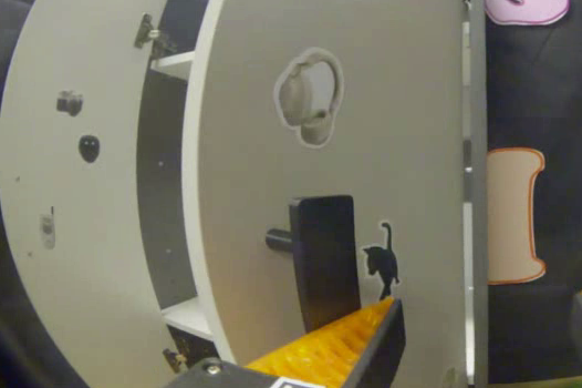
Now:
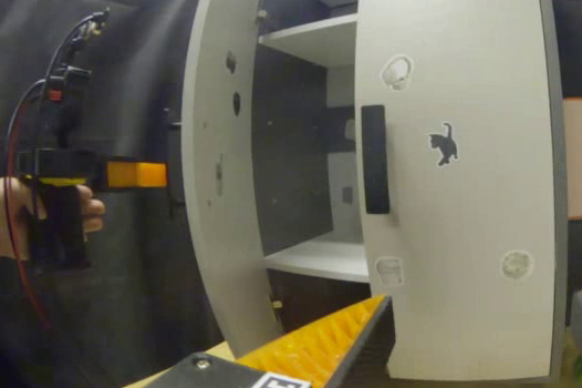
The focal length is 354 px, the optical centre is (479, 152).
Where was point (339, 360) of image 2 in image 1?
on the gripper
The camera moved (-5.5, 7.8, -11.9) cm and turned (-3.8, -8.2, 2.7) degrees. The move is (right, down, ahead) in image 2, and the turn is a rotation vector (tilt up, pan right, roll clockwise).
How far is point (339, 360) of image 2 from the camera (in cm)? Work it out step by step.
Match in image 1: it moves with the camera, so can't triangulate
Depth ≈ 9.0 cm
